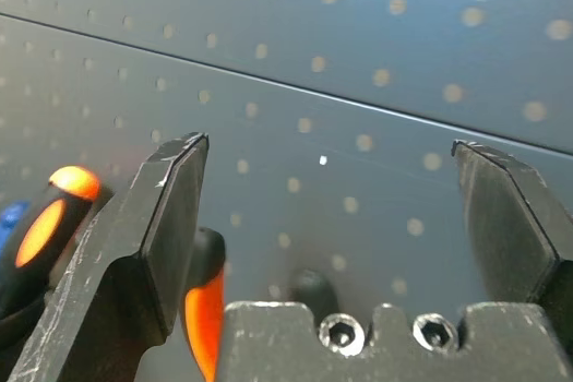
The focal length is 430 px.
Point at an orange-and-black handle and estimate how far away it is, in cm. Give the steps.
Position in the image: (51, 221)
Endpoints: (6, 243), (51, 269)
Size in the image = √((51 − 6)² + (269 − 243)²) = 52 px
Physical size ≈ 2.3 cm
Depth = focal length × physical size ÷ size in the image = 430 × 2.3 ÷ 52 = 19.0 cm
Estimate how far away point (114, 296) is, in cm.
7.5
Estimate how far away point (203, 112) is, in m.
0.191
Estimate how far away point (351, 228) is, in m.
0.163
